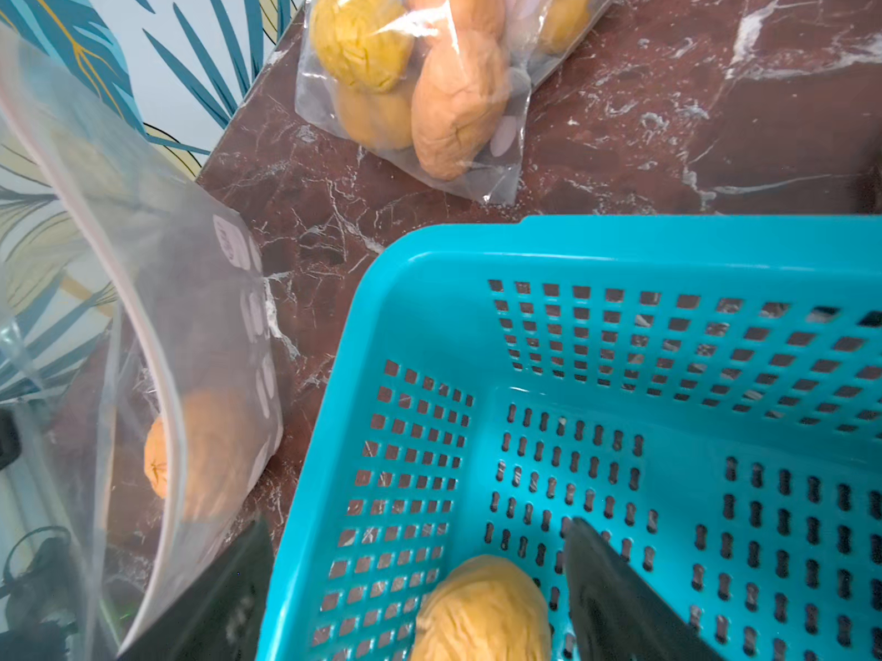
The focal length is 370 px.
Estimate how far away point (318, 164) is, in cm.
36.0
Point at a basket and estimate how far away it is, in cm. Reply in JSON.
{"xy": [691, 382], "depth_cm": 16.1}
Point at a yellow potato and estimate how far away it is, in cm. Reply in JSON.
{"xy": [480, 618], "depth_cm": 14.8}
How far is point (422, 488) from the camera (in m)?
0.185
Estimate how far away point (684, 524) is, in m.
0.169
